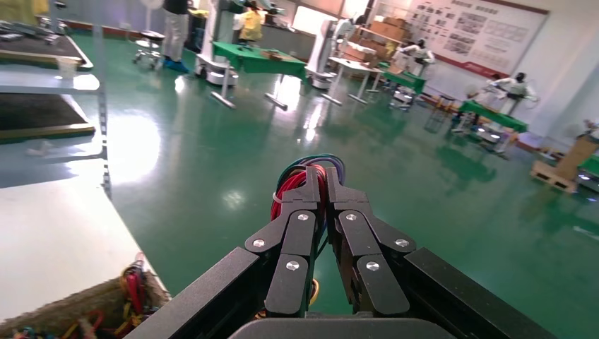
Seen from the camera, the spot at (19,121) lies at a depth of 60.1in.
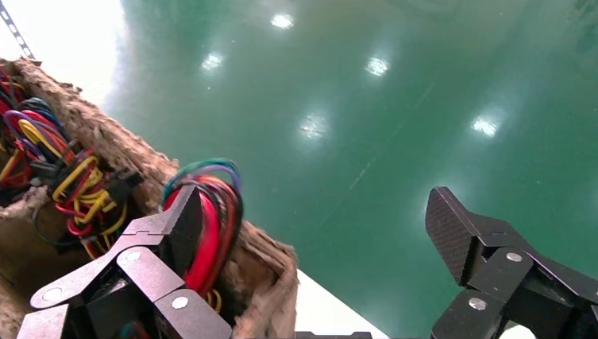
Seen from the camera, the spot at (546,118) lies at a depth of 72.1in.
